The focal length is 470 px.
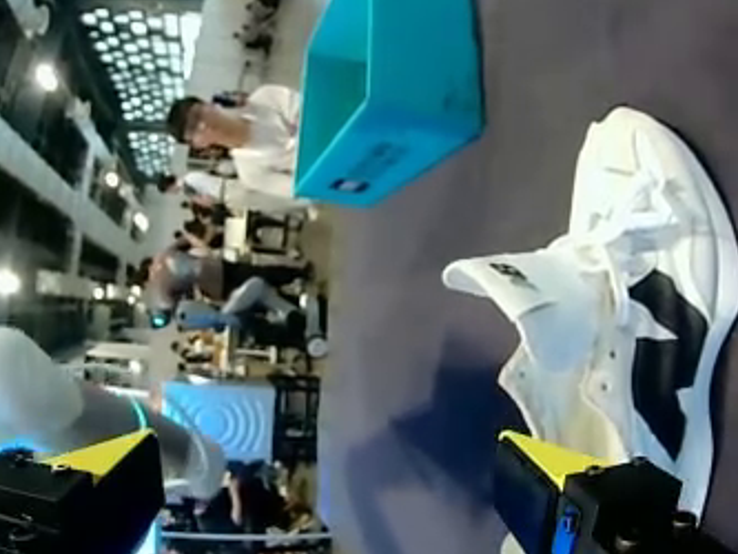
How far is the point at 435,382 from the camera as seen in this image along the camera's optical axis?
0.549 meters

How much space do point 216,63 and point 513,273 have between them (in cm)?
713.8

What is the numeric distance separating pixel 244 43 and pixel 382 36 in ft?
22.194

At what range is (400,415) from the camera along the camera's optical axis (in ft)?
2.078

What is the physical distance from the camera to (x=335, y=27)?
730 millimetres

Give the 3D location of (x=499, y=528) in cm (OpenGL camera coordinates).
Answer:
(13.0, -24.1, -39.1)

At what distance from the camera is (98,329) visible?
647.4 centimetres

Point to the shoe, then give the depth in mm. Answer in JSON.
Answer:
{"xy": [634, 293], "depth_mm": 212}

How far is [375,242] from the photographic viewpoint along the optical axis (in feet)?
2.547

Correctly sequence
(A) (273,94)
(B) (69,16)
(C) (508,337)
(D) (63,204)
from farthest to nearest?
(D) (63,204) → (B) (69,16) → (A) (273,94) → (C) (508,337)

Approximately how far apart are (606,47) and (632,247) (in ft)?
0.680

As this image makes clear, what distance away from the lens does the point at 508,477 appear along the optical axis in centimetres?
10.5

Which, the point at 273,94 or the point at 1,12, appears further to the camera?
the point at 1,12

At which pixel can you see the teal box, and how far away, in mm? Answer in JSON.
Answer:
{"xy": [388, 58], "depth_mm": 455}

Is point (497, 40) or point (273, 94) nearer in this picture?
point (497, 40)

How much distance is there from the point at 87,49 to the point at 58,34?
587mm

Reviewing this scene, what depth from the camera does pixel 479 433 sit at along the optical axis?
1.483 feet

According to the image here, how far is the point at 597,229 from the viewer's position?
0.219 metres

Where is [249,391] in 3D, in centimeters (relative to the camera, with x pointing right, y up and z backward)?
(-85.9, -83.3, -324.0)
